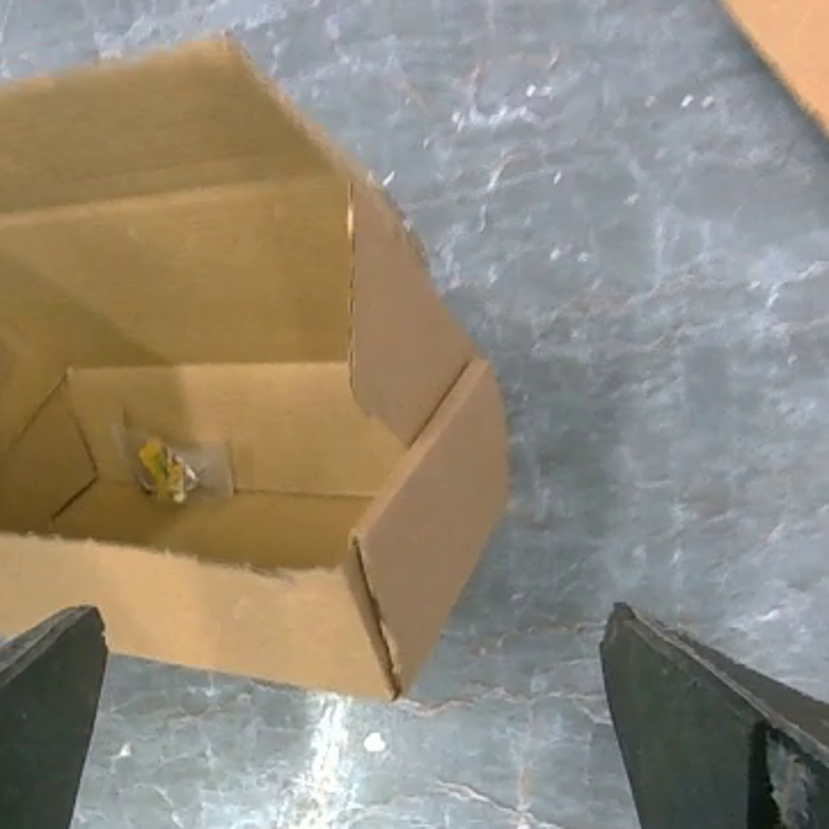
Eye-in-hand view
[request] The cardboard box near (179, 271) sits on which side of the fingers, left or right?
[reply] Left.
[request] How far should I advance the hand so its fingertips are level with the cardboard box near (179, 271)?
[reply] 13.9 centimetres.
